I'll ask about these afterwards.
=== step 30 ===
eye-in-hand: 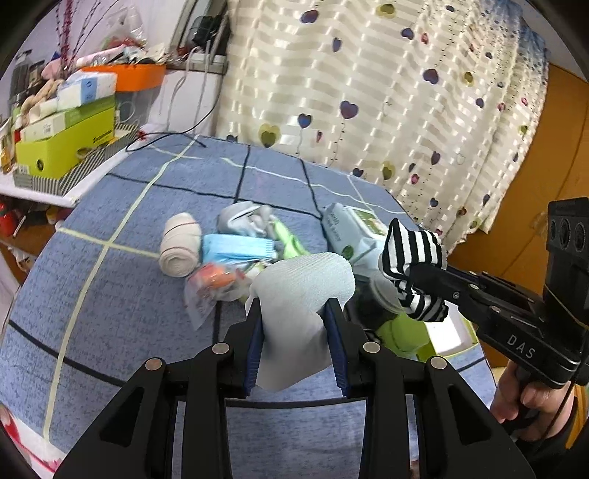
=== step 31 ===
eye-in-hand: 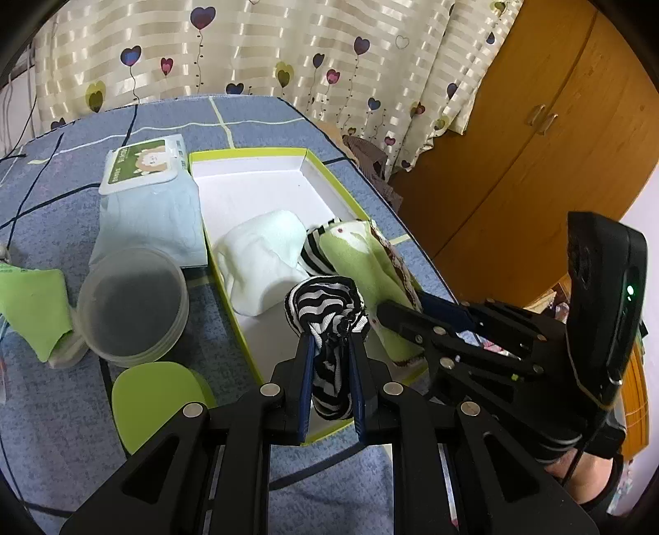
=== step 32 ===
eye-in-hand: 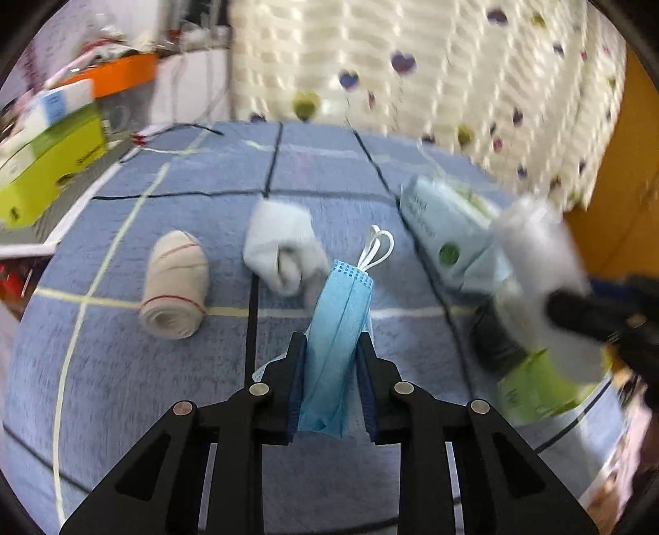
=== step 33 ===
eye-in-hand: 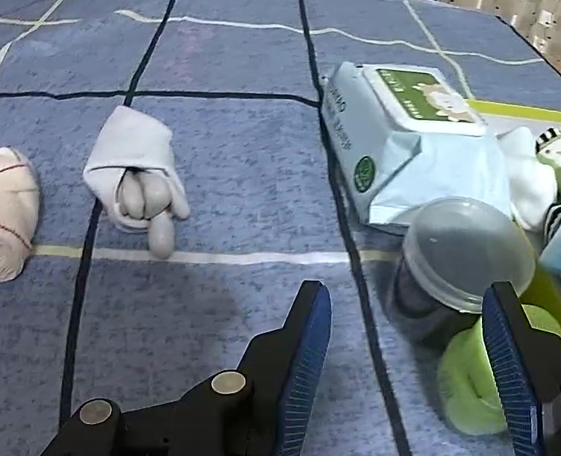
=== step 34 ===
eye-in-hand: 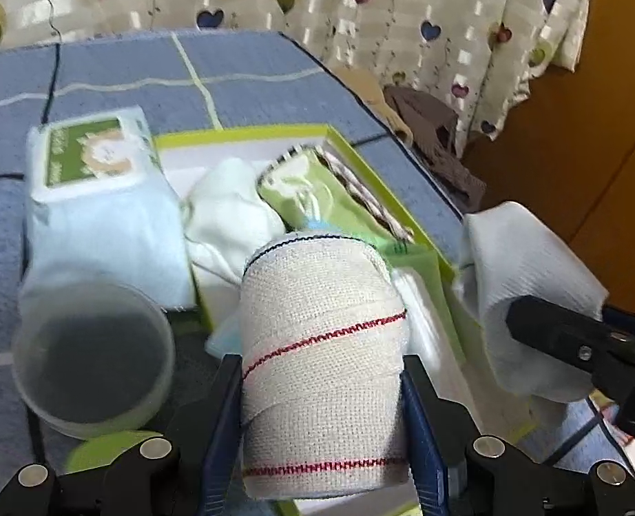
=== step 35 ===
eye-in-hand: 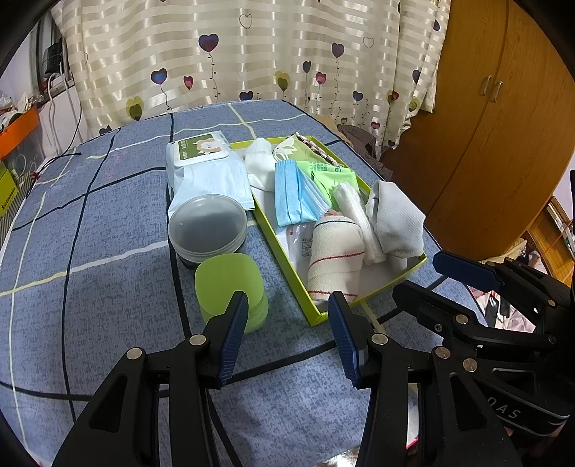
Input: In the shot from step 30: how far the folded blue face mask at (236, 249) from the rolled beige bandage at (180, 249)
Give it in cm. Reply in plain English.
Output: It's about 6.5 cm.
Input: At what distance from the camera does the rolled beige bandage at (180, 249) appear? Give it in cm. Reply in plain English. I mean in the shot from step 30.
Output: Somewhere near 21.7 cm.
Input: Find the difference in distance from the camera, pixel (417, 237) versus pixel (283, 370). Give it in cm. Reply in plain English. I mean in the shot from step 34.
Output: Pixel (417, 237) sits 18.8 cm further back.
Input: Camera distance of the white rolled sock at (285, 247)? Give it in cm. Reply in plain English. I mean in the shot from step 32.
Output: Close to 17.2 cm.
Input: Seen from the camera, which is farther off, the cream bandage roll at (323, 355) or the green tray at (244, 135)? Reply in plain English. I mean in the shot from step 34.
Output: The green tray, it's more distant.
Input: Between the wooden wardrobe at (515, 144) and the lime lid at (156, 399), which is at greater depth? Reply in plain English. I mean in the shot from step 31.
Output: I think the wooden wardrobe.
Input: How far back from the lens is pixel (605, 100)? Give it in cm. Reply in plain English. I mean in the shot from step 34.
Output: Looks like 73.0 cm.
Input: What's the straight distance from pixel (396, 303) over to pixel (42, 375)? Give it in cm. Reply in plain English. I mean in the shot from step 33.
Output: It's about 20.2 cm.
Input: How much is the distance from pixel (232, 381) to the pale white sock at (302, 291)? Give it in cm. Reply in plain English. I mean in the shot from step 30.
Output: They're about 5.4 cm apart.
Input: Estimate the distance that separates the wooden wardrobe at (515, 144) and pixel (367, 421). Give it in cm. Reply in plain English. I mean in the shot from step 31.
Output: I get 95.1 cm.
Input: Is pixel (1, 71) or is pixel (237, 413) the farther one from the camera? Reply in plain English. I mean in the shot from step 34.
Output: I think pixel (1, 71).
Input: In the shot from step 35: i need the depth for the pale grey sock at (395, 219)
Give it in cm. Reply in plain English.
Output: Around 20.9 cm.
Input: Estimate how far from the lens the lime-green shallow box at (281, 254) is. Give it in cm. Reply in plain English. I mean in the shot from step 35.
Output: Somewhere near 20.8 cm.
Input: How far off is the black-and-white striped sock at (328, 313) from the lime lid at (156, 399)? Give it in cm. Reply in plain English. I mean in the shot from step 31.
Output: It's about 9.2 cm.
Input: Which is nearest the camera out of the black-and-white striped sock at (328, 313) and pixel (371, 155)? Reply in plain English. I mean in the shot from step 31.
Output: The black-and-white striped sock at (328, 313) is closer to the camera.
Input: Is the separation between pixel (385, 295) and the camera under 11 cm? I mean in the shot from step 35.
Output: no
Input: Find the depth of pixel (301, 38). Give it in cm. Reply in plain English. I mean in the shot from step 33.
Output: The camera is 46.8 cm from pixel (301, 38).
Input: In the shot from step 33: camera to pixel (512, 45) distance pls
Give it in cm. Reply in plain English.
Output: Approximately 54.4 cm.
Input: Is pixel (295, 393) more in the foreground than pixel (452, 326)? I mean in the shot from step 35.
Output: no
